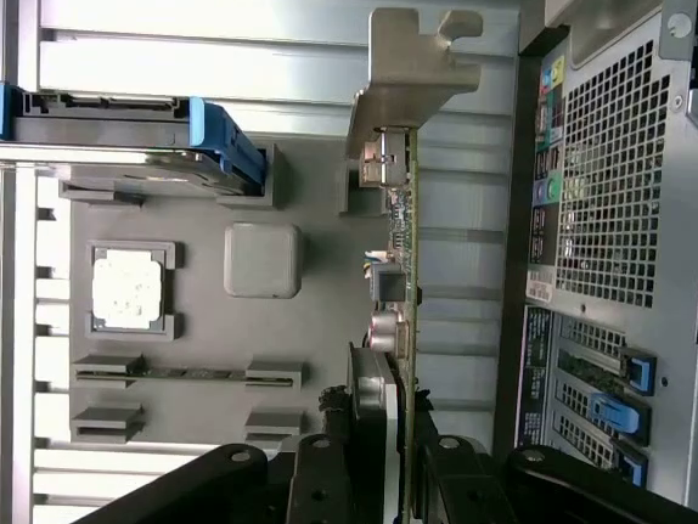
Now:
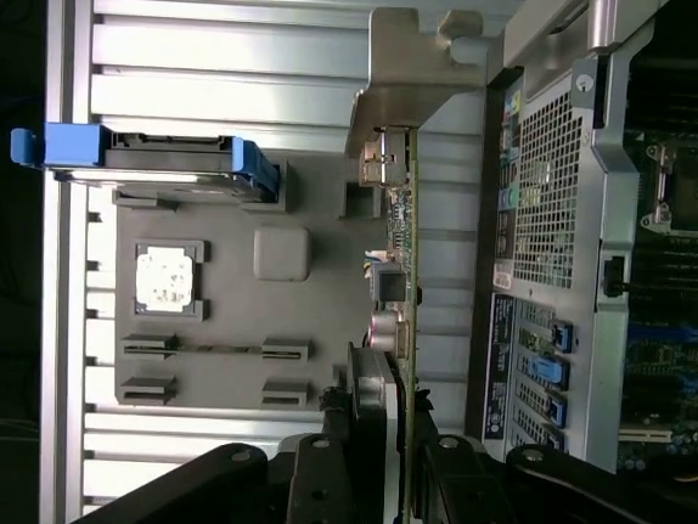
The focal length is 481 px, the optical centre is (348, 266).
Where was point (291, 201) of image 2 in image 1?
[280, 194]
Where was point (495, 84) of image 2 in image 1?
[530, 51]
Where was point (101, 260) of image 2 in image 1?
[54, 266]
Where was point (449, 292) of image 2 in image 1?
[469, 304]
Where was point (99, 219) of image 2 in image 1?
[51, 216]
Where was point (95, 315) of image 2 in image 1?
[47, 331]
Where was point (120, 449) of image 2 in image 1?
[78, 491]
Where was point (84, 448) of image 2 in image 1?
[34, 490]
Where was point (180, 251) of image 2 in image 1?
[146, 254]
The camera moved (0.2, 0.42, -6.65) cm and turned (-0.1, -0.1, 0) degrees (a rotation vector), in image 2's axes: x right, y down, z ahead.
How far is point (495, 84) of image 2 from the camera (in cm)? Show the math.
Same point in image 1: (530, 51)
Lens distortion: small
Without the rotation = (530, 51) rotated by (0.1, 0.1, 0) degrees = (531, 50)
Disparity in x = 531 - 495 = 36 px
Pixels from centre = 531 - 348 = 183 px
Depth = (focal length * move right - pixels from centre * move ahead) / disparity = (481 * 0.2 - 183 * (-6.65)) / 36 = (96.2 - (-1216.95)) / 36 = 1313.15 / 36 = 36.5 cm
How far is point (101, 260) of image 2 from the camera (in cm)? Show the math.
Same point in image 1: (54, 266)
Lens distortion: small
Without the rotation = (54, 266) rotated by (0.1, 0.1, 0) degrees = (55, 265)
Disparity in x = 55 - 101 = -46 px
Pixels from centre = 55 - 348 = -293 px
Depth = (focal length * move right - pixels from centre * move ahead) / disparity = (481 * 0.2 - (-293) * (-6.65)) / (-46) = (96.2 - 1948.45) / (-46) = -1852.25 / (-46) = 40.3 cm
